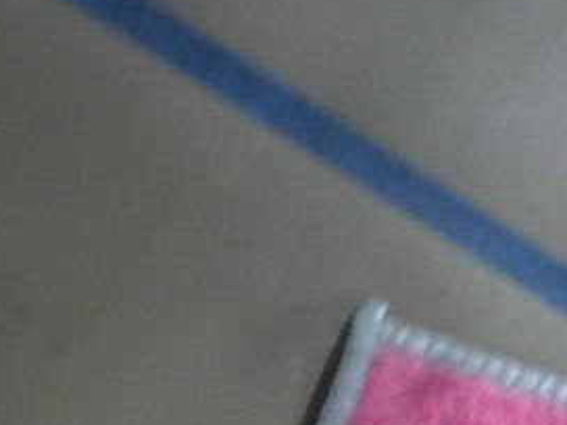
Query: In this image, is the spot at pixel column 303, row 294 over 16 inches away from the camera?
Result: Nope.
Query: Checking: how far is the spot at pixel column 386, row 228 from my camera right now?
Result: Close to 7.6 inches.
Query: Give me the depth of the spot at pixel column 48, row 240.
Result: The camera is 7.1 inches from the spot at pixel column 48, row 240.
